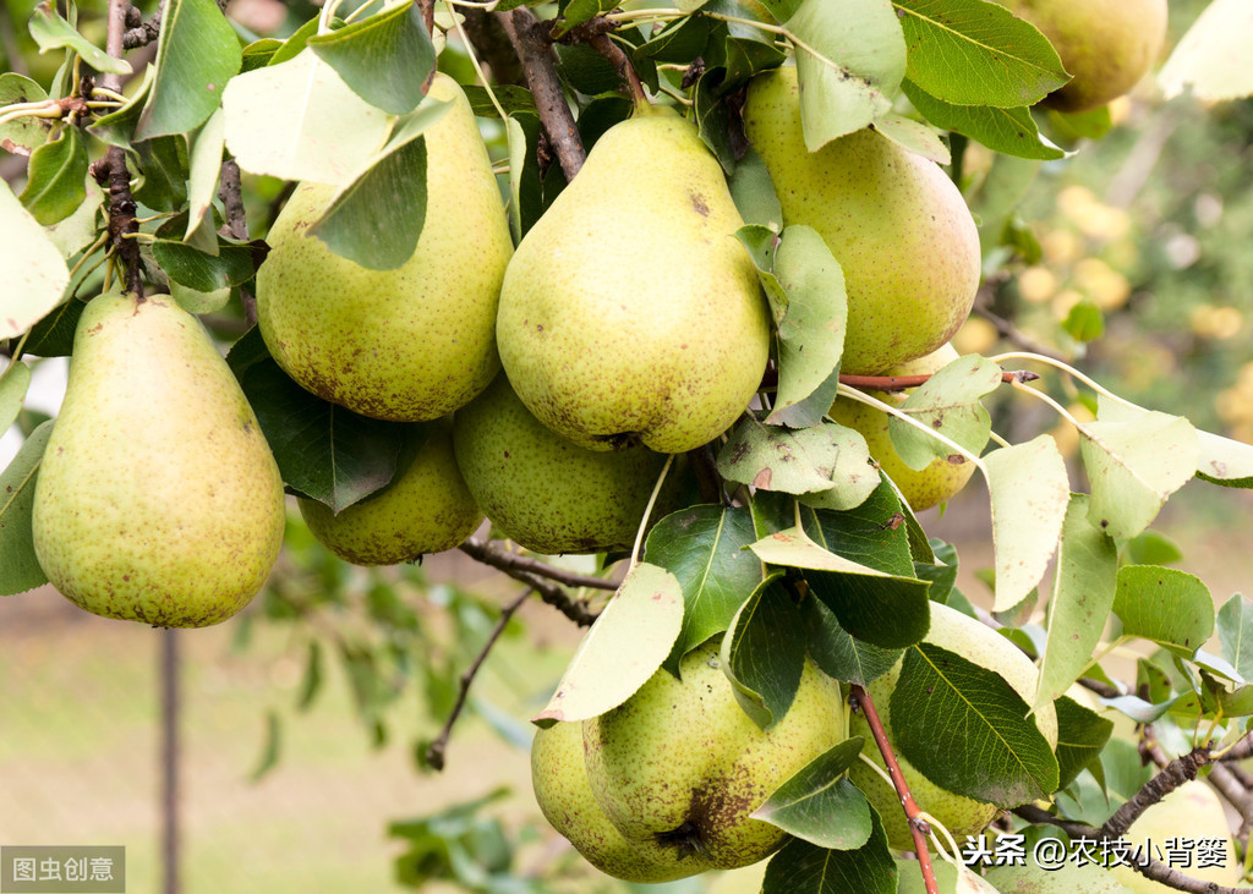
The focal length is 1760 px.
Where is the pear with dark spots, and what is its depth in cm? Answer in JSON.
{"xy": [636, 297], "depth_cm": 50.3}
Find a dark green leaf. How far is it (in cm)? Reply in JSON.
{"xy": [315, 432], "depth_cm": 58.1}
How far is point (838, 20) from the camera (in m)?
0.510
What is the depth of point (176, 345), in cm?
54.3
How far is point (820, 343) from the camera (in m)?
0.513
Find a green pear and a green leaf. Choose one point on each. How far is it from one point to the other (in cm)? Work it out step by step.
Green pear: at (403, 306), depth ≈ 51.9 cm
Green leaf: at (1078, 601), depth ≈ 50.2 cm
Offset in the image plane ≈ 21.3 cm
Depth offset = 51.9 - 50.2 = 1.7 cm
Distance = sqrt(offset in the image plane^2 + depth offset^2) = sqrt(21.3^2 + 1.7^2) = 21.4 cm
